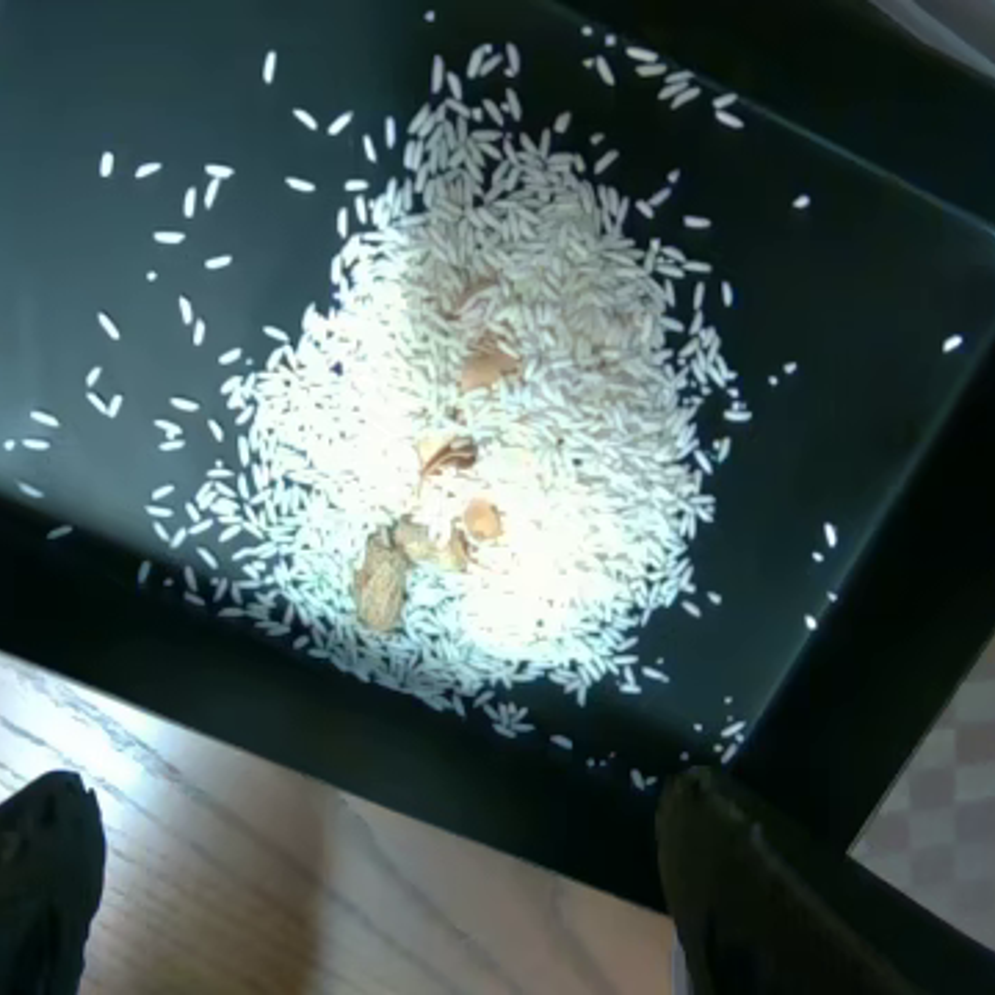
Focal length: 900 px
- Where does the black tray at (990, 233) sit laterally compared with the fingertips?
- right 0.149 metres
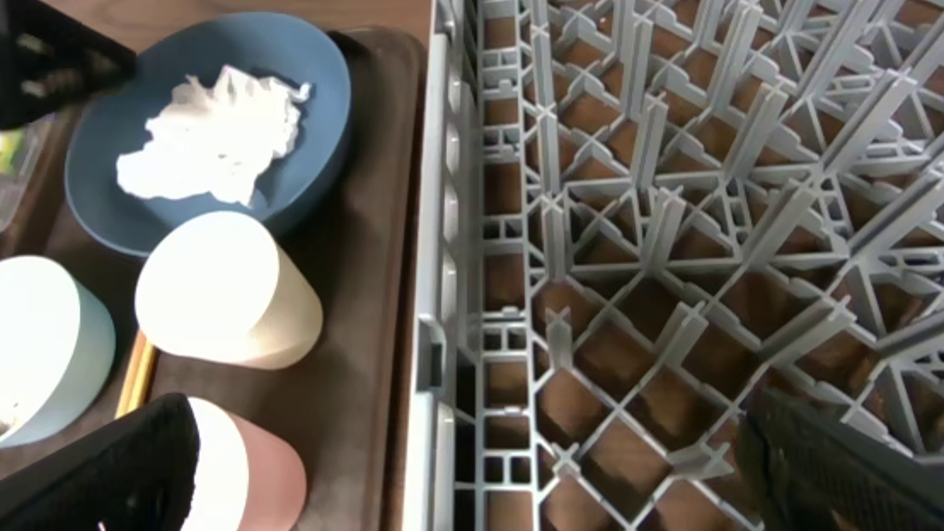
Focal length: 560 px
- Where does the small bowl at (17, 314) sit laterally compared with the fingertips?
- left 0.293 metres
